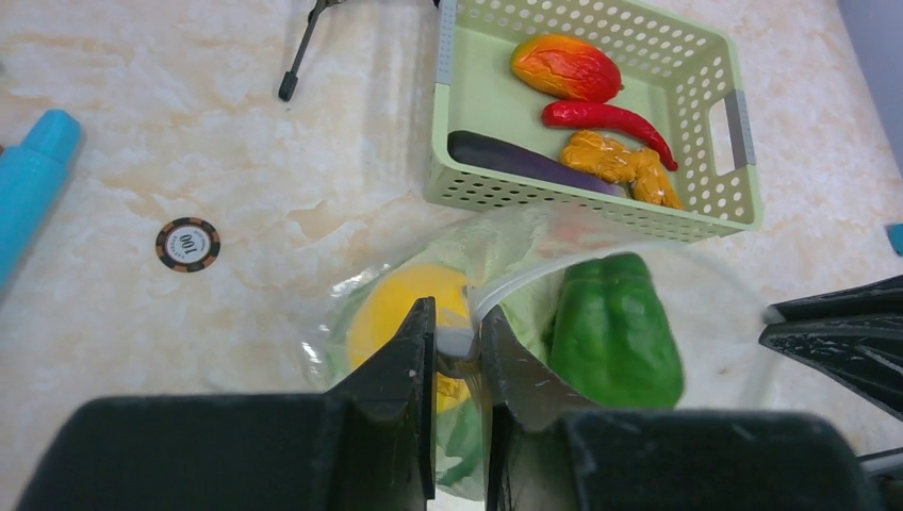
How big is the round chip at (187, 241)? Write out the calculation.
True span ≈ 3.9 cm
Edges: (187, 217), (187, 272)
Span in the image = 272 − 217 = 55 px
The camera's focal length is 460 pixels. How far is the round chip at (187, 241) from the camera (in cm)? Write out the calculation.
Distance from the camera = focal length × true span / span in the image = 460 × 3.9 / 55 = 32.6 cm
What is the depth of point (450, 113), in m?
0.42
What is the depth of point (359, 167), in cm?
37.6
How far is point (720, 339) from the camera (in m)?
0.23
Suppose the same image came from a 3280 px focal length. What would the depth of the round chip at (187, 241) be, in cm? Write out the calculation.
Distance from the camera = focal length × true span / span in the image = 3280 × 3.9 / 55 = 232.6 cm
